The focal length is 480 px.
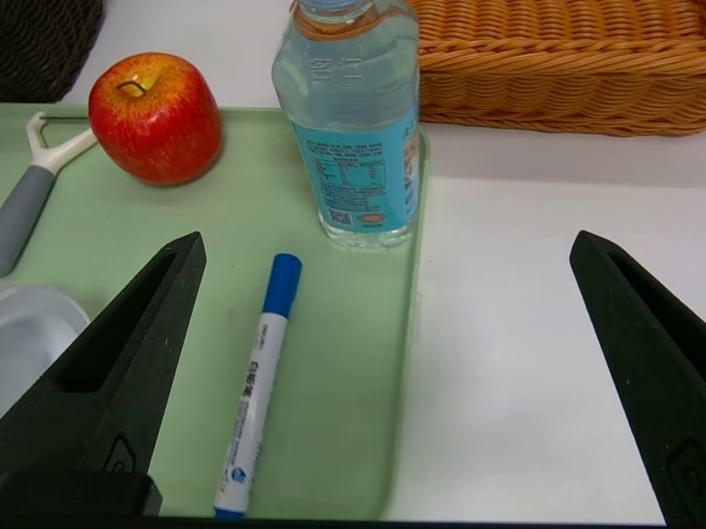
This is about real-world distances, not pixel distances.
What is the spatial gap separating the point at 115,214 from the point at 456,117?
250 millimetres

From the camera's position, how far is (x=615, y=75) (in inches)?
10.10

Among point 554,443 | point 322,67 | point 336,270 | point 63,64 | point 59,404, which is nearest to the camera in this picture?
point 59,404

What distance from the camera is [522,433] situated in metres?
0.243

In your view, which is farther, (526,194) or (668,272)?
(526,194)

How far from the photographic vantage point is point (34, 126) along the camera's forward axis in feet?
1.211

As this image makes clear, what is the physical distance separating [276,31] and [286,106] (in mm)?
286

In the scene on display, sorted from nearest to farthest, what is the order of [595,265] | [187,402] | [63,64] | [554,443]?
[595,265], [554,443], [187,402], [63,64]

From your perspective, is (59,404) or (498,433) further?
(498,433)

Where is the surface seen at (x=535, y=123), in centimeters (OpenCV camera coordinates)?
(12.4, -9.6, 32.9)

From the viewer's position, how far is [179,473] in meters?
0.247

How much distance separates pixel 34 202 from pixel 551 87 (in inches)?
13.71

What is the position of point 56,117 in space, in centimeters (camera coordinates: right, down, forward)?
(-24.0, -11.9, 38.2)

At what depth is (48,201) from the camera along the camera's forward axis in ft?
1.138

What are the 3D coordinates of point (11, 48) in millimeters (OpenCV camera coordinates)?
(-243, -154, 336)

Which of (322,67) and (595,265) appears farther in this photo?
(322,67)

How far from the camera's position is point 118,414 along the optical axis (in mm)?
76

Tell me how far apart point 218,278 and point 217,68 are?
21.8cm

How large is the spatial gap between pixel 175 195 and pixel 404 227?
17.2cm

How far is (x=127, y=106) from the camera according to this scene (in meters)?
0.275

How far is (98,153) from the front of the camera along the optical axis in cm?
36.8

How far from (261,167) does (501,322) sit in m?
0.197

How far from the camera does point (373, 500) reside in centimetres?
23.2
